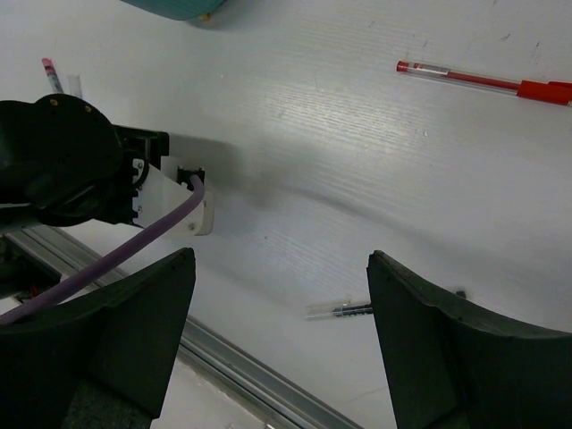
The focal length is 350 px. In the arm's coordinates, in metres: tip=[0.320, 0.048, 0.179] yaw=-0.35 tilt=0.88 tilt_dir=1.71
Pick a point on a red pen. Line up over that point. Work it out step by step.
Red pen: at (557, 93)
Where the gripper would land: (385, 214)
Gap right in the image: about 0.108 m
Gap up in the image: about 0.085 m
Image right, in the arm's axes = (cos(yaw), sin(yaw)) = (cos(-0.35), sin(-0.35)) = (0.939, -0.343)
Image up, in the arm's axes = (-sin(yaw), cos(yaw)) = (0.343, 0.939)
Move = gap right * image right + gap up * image up = 0.108 * (0.939, -0.343) + 0.085 * (0.343, 0.939) = (0.131, 0.043) m
New position = tip + move = (0.320, 0.048) + (0.131, 0.043) = (0.451, 0.091) m
Distance to move = sqrt(0.131^2 + 0.043^2) = 0.138 m
Lined up before the move (within 0.02 m)? 0.138 >= 0.02, so no
